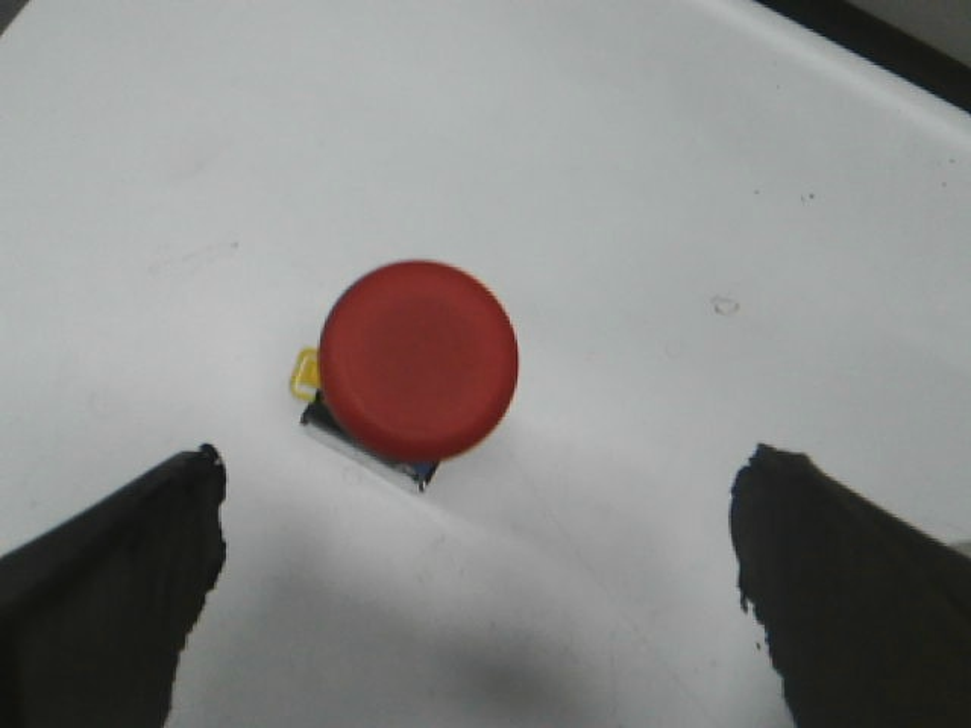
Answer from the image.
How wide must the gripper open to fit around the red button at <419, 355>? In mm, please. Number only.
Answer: 37
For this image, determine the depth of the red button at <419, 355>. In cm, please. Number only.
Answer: 13.9
